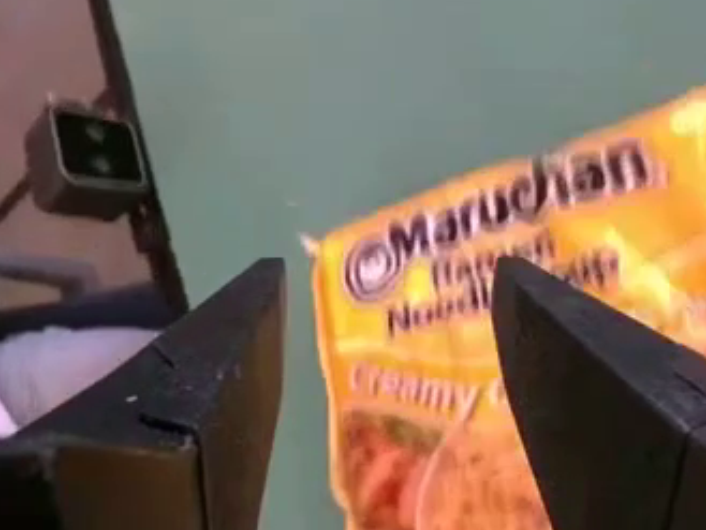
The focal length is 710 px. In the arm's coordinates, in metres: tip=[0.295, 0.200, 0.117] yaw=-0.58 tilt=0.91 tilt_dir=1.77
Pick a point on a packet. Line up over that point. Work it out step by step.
Packet: pixel (644, 256)
Going straight down, the gripper lands at: (661, 325)
Gap right in the image: about 0.002 m
Gap up in the image: about 0.018 m
Image right, in the arm's axes = (cos(yaw), sin(yaw)) = (cos(-0.58), sin(-0.58)) = (0.836, -0.548)
Image up, in the arm's axes = (-sin(yaw), cos(yaw)) = (0.548, 0.836)
Move = gap right * image right + gap up * image up = 0.002 * (0.836, -0.548) + 0.018 * (0.548, 0.836) = (0.012, 0.014) m
Goal = tip + move = (0.295, 0.200) + (0.012, 0.014) = (0.307, 0.214) m
Length of the move = sqrt(0.012^2 + 0.014^2) = 0.018 m
Lined up before moving (within 0.02 m)? 0.018 < 0.02, so yes
